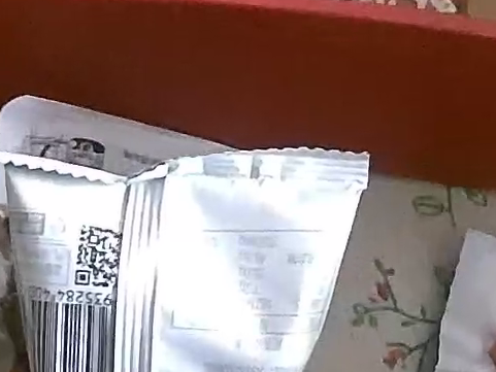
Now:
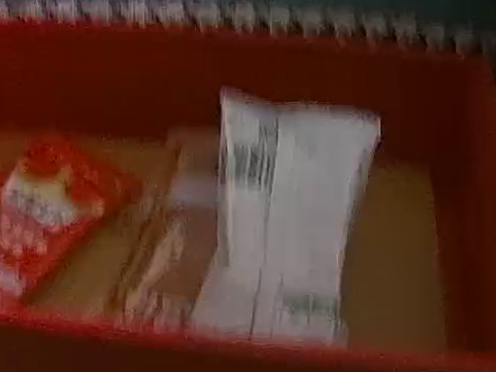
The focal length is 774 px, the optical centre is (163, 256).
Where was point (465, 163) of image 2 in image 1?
out of view
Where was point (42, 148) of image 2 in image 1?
out of view
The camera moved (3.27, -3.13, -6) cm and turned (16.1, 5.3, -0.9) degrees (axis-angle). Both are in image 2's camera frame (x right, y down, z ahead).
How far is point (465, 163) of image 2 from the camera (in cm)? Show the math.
Match in image 1: out of view, so can't triangulate
Estimated depth ≈ 35.2 cm
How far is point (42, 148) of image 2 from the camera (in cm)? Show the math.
Match in image 1: out of view, so can't triangulate
Estimated depth ≈ 38.7 cm
